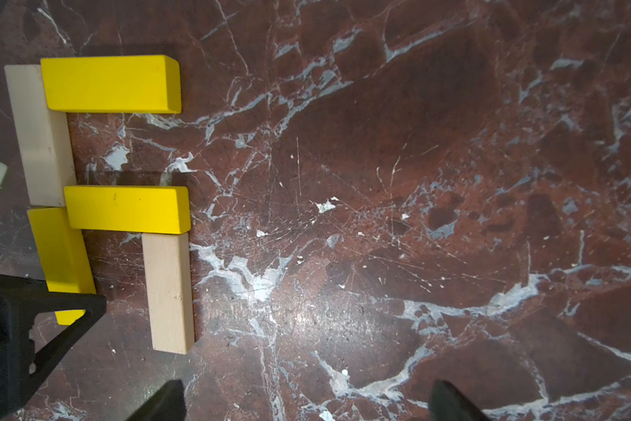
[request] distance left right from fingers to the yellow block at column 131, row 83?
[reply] Left: 0.113 m.
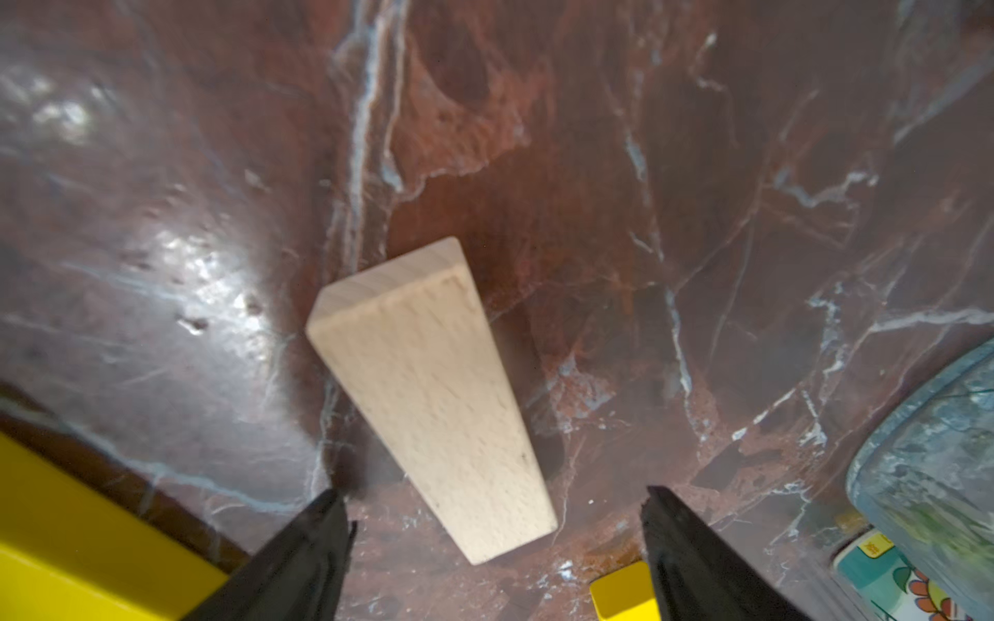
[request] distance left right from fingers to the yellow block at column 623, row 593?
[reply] Right: 0.058 m.
